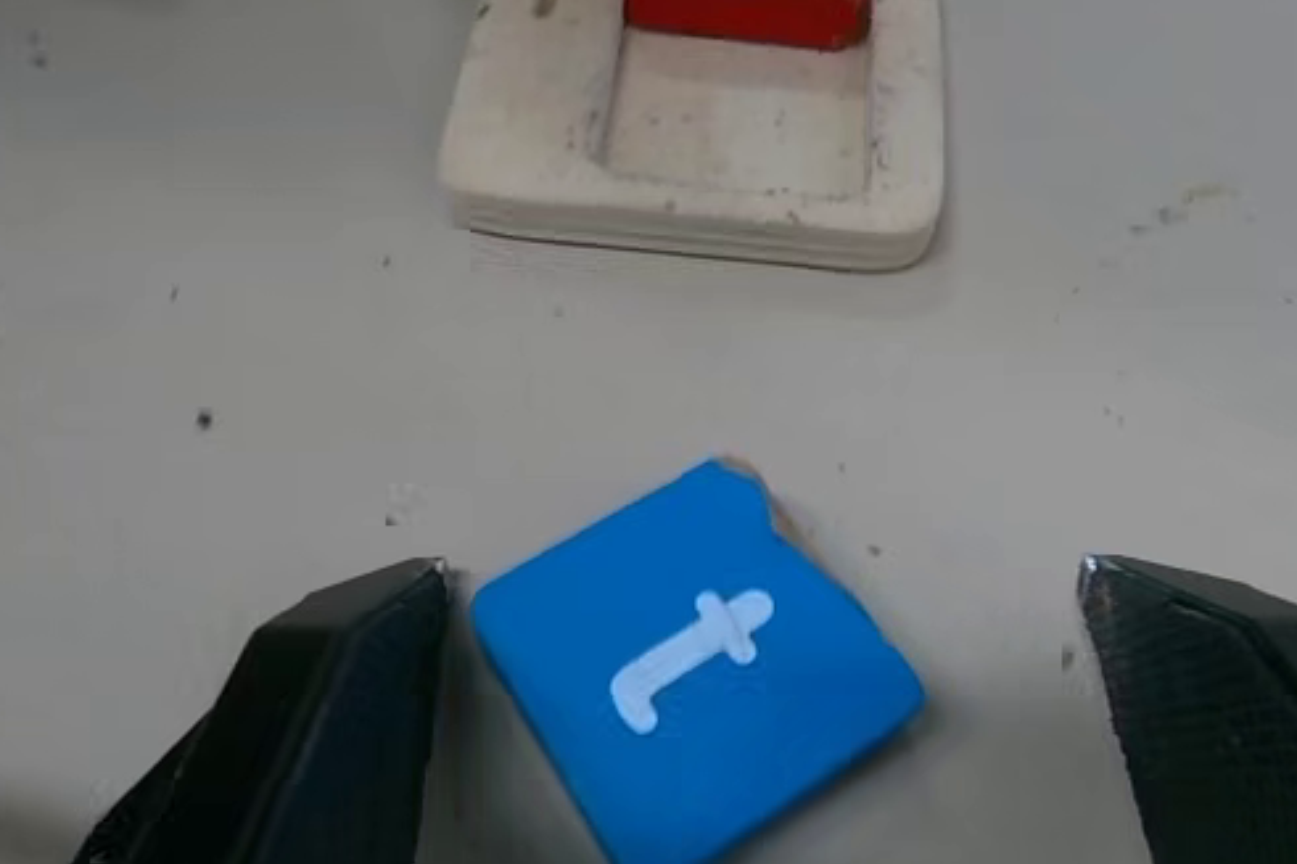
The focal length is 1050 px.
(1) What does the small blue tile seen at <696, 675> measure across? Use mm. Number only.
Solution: 29
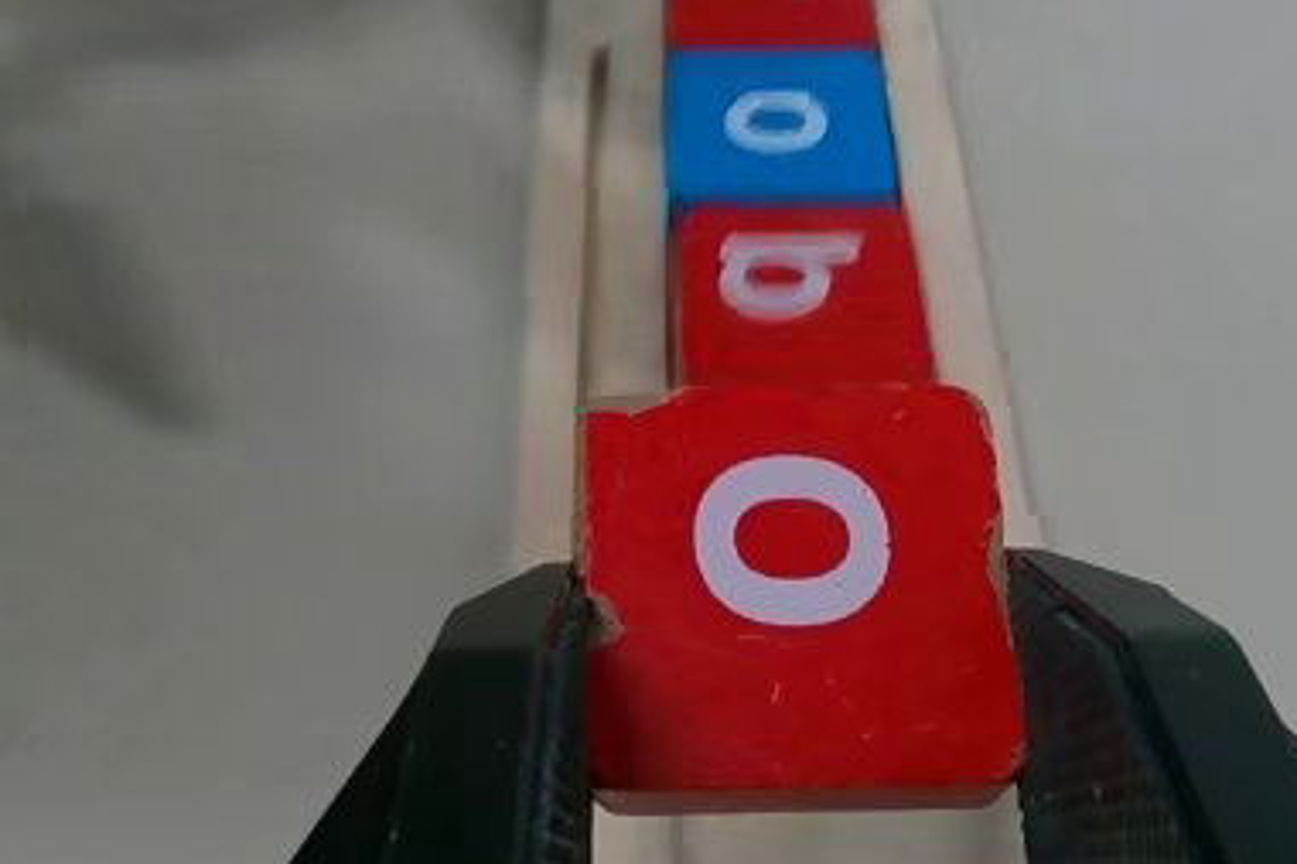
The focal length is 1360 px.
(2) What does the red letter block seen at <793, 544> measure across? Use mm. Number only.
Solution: 28
